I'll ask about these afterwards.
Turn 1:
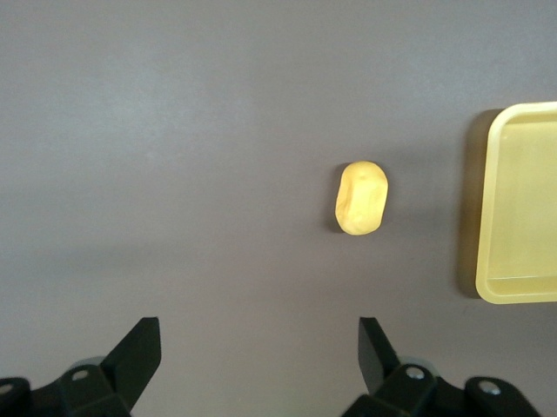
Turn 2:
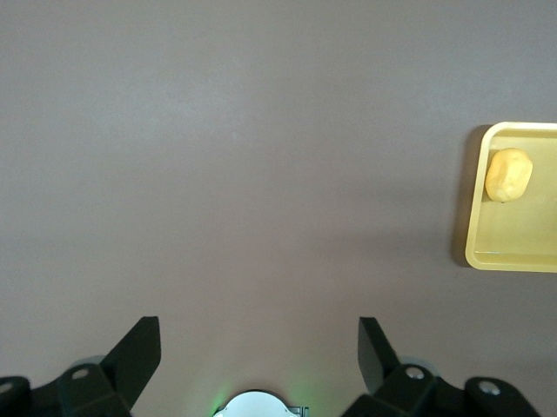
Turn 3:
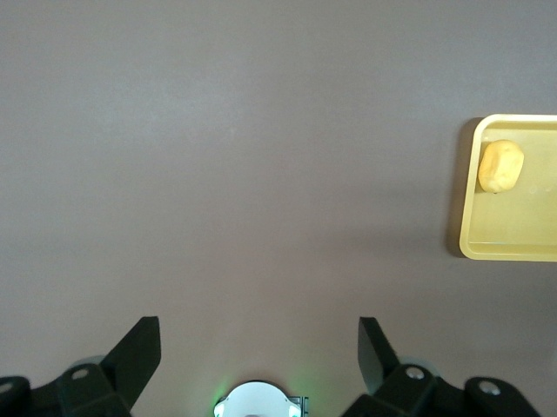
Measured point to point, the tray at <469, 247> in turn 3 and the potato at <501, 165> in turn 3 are 16 cm apart.
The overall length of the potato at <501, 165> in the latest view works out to 9 cm.
